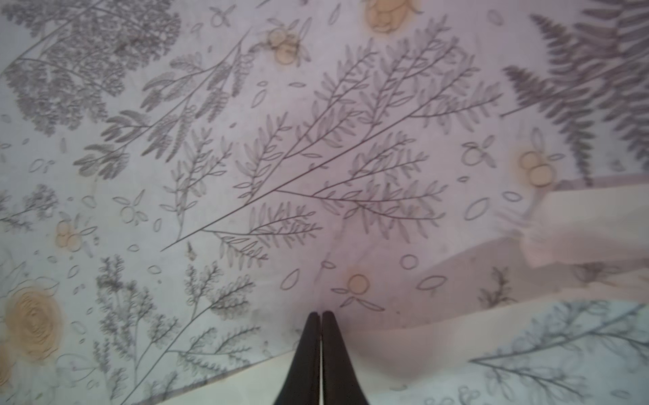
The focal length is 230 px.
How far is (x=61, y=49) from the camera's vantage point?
11.9 cm

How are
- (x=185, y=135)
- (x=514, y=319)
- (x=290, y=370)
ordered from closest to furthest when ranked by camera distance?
(x=290, y=370) < (x=514, y=319) < (x=185, y=135)

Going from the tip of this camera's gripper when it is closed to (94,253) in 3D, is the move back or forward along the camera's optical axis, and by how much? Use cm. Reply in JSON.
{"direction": "forward", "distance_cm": 2.4}

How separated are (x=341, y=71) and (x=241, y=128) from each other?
0.164 feet

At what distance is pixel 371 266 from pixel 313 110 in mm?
67

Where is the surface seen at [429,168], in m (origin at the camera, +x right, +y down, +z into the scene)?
(0.043, -0.011, 0.090)

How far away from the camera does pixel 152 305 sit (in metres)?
0.113

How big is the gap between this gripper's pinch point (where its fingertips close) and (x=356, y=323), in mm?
16

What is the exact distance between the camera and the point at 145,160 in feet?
0.367

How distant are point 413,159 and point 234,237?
8.4 centimetres

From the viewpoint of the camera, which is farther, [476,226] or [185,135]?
[185,135]

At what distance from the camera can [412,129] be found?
0.091 metres

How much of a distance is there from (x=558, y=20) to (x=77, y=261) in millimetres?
236

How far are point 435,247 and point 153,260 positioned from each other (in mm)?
130

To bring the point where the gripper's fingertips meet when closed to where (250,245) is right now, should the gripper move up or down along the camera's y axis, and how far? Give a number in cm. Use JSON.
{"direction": "up", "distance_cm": 3.0}

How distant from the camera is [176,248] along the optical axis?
11.0cm

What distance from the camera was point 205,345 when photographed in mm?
108

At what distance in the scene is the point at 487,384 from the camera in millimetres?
88

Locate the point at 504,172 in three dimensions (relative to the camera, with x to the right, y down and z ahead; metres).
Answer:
(0.069, -0.009, 0.086)

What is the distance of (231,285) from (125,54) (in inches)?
4.67

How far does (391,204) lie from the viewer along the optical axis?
9.3 centimetres

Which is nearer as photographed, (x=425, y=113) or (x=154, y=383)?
(x=425, y=113)

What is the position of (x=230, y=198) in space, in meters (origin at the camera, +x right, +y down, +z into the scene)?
(-0.042, 0.001, 0.105)

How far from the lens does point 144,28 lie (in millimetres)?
111

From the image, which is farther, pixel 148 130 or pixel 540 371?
pixel 148 130

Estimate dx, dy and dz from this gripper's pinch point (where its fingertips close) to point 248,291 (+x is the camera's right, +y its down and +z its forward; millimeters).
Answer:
(-32, -10, 10)

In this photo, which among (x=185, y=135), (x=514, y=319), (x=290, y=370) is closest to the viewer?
(x=290, y=370)
